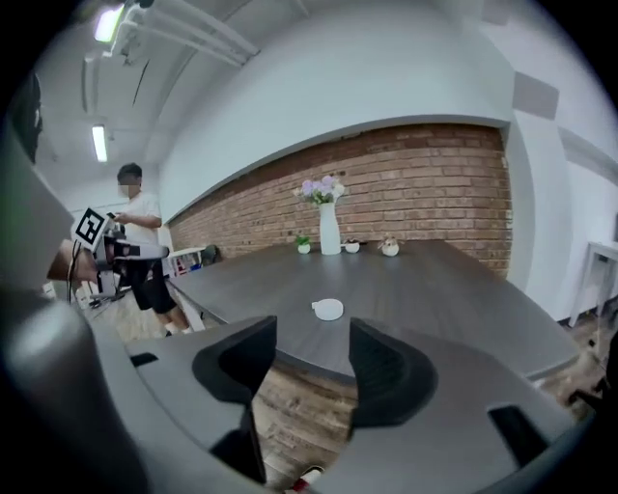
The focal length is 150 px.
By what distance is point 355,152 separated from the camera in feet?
2.54

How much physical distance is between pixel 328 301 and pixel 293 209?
2.978 feet

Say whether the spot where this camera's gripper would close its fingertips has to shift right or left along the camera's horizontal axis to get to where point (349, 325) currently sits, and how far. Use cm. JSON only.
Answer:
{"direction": "right", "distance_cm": 6.4}

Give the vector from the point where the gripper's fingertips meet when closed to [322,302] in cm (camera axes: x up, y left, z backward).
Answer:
(-4.6, -2.4, -15.0)

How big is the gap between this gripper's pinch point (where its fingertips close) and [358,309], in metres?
0.18

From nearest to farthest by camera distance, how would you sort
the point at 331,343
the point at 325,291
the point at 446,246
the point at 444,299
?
the point at 331,343 < the point at 444,299 < the point at 325,291 < the point at 446,246

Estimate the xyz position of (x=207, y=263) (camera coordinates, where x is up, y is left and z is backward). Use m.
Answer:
(-0.204, 1.386, -1.664)

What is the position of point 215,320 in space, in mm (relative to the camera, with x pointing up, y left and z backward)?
(-160, 214, -268)

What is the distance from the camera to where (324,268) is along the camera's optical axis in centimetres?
48.8

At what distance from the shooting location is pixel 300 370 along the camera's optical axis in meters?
0.17

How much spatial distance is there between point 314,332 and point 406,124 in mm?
1036

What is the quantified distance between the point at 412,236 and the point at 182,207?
2.93 meters

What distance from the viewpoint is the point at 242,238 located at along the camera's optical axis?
1403 mm

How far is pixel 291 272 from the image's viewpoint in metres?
0.49

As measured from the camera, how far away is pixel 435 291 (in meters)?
0.24

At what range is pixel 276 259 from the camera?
2.312 feet

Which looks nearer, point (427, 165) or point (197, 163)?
point (427, 165)

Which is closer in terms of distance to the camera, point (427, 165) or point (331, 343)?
point (331, 343)

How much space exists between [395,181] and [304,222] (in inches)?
25.30

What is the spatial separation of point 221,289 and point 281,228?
31.73 inches

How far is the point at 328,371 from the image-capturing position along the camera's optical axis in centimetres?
14.0

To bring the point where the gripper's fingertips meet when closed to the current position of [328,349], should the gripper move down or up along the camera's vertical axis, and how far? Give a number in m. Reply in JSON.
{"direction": "down", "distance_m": 0.081}

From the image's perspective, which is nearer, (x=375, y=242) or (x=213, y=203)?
(x=375, y=242)

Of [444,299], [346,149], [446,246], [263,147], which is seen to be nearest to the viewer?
[444,299]

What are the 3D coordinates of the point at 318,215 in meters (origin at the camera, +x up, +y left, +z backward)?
(0.224, -0.037, -0.979)

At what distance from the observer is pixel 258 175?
1.14 meters

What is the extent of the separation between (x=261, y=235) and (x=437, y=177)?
1356 mm
